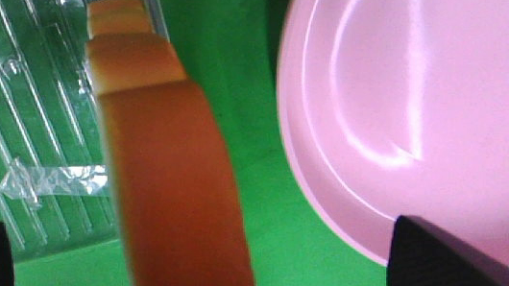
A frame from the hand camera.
[request] Need the left-right offset of the round pink plate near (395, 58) wrt the fingertips.
A) 8 cm to the left
B) 8 cm to the right
[reply] B
[request] How far away along the pointing direction is the round pink plate from the gripper fingertips?
A) 6 cm
B) 10 cm
C) 2 cm
D) 4 cm
[reply] B
